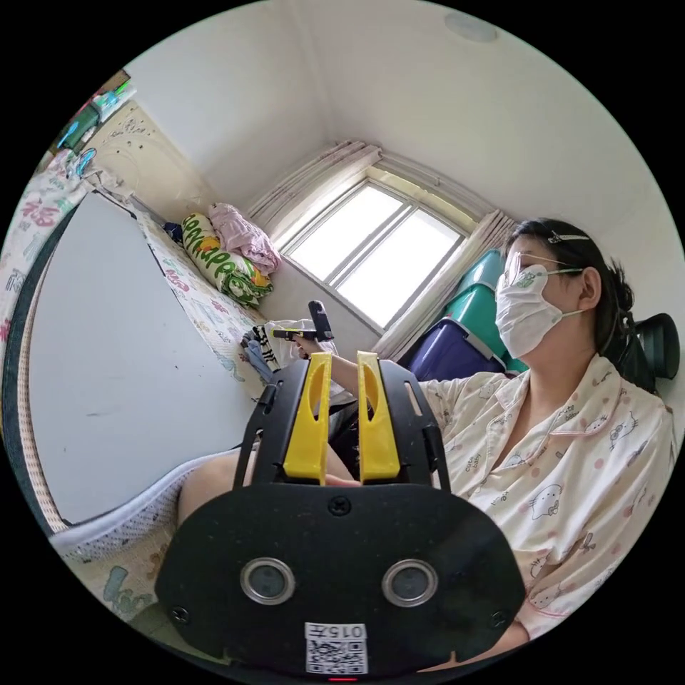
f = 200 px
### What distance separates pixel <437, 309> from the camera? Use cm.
174.3 cm.

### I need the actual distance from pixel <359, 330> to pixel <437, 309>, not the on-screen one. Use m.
0.805 m.

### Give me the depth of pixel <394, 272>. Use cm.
241.1 cm.

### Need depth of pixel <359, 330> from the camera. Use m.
2.066 m.

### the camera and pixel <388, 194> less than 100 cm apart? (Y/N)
N.

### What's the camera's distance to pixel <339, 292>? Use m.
2.460 m.

